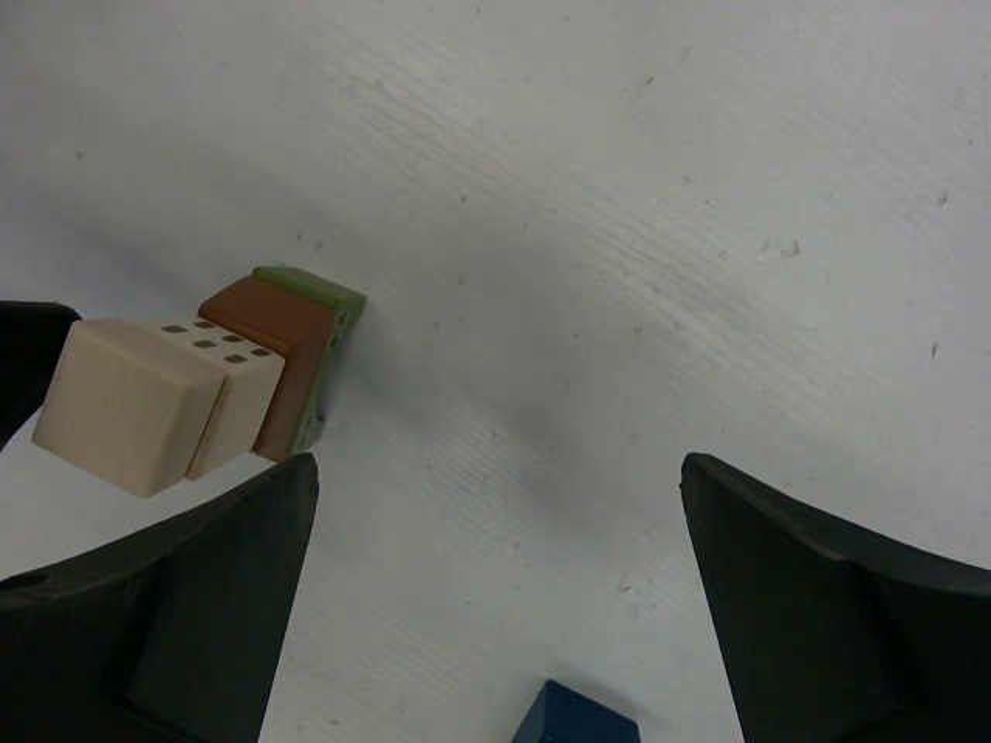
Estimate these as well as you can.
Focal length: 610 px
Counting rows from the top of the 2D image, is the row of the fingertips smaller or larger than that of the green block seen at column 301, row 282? larger
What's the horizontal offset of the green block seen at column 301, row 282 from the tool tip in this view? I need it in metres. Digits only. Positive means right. -0.065
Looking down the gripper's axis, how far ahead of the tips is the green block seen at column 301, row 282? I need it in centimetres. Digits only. 6.8
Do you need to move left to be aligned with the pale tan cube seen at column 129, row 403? yes
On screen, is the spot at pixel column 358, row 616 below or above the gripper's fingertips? below
